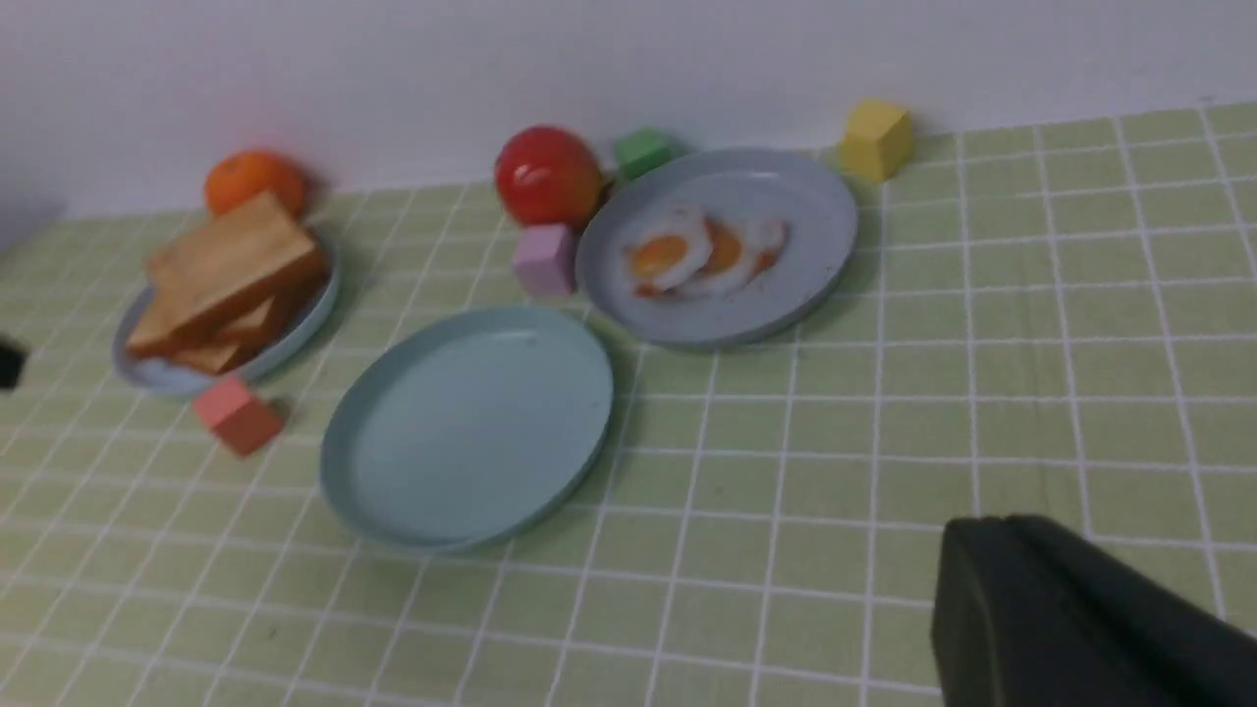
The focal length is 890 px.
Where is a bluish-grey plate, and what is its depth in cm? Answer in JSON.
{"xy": [468, 418], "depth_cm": 55.5}
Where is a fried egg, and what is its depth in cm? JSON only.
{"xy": [670, 251], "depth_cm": 59.1}
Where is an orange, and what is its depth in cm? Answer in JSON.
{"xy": [255, 170], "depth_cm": 73.1}
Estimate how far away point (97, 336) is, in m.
0.74
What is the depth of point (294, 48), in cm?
68.7
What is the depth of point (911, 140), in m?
0.61
